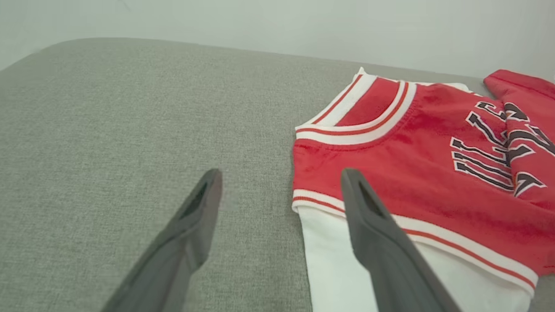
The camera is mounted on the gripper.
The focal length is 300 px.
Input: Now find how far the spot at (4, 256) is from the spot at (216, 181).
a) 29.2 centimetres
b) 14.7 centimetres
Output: b) 14.7 centimetres
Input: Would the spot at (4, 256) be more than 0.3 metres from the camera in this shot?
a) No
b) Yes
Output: a) No
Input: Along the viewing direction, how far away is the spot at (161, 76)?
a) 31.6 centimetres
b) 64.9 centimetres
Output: a) 31.6 centimetres
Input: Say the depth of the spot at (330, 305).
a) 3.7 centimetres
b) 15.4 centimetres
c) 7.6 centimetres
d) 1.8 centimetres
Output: b) 15.4 centimetres
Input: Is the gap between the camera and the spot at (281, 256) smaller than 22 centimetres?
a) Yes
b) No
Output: a) Yes
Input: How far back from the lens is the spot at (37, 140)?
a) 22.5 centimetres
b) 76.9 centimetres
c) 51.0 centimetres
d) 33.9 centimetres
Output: a) 22.5 centimetres
